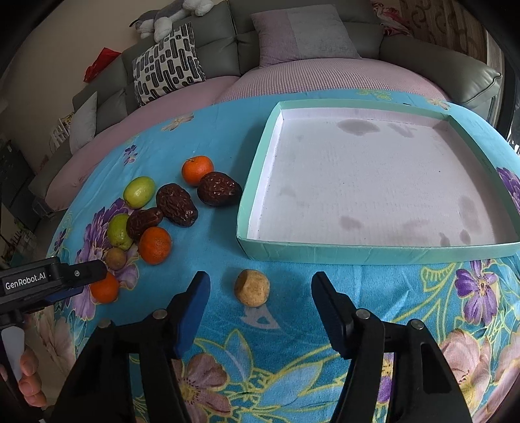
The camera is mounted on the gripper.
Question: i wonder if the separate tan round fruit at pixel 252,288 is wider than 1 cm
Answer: yes

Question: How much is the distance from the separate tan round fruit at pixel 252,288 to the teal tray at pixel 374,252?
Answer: 7.9 cm

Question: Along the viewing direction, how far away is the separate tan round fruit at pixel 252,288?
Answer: 12.1 cm

